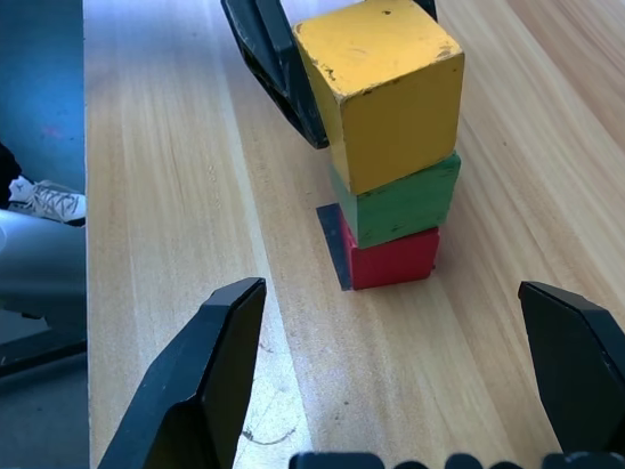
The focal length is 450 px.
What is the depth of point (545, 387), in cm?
11.2
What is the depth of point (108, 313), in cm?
21.6
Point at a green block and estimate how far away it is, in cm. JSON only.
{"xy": [408, 205], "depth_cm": 17.0}
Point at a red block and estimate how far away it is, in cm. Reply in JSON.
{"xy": [405, 259], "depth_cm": 20.5}
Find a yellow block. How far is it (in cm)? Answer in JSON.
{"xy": [382, 63], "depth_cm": 12.2}
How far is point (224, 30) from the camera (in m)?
0.325
